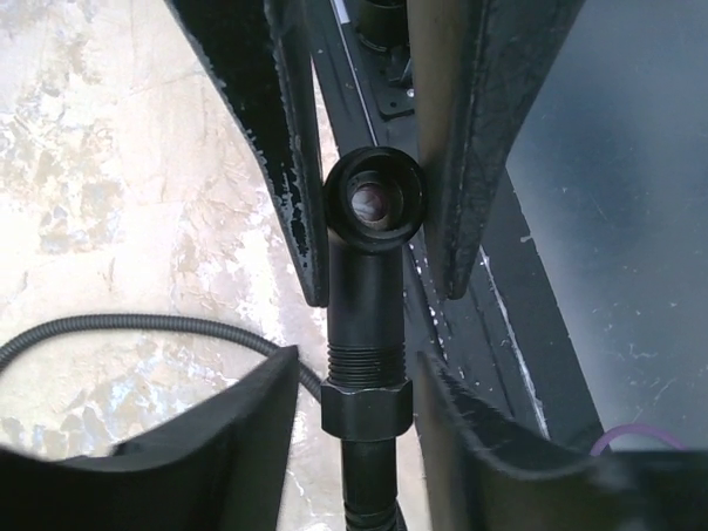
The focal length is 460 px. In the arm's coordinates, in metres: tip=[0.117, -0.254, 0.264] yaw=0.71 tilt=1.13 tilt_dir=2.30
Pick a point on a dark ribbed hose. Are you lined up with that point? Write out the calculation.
Dark ribbed hose: pixel (373, 528)
Spot straight below the gripper: (357, 360)
Offset right in the picture ≈ 0.007 m
Offset up in the picture ≈ -0.046 m
Picture right, in the arm's axes = (cos(yaw), sin(yaw)) = (cos(0.71), sin(0.71)) = (0.758, 0.652)
Picture up, in the arm's axes = (-sin(yaw), cos(yaw)) = (-0.652, 0.758)
Move = offset right × picture right + offset up × picture up = 0.007 × (0.758, 0.652) + (-0.046) × (-0.652, 0.758) = (0.035, -0.030) m
Target = tip + move = (0.117, -0.254) + (0.035, -0.030) = (0.152, -0.284) m
Distance to move = √(0.035² + (-0.030)²) = 0.046 m
Lined up (within 0.02 m)? 0.046 ≥ 0.02, so no
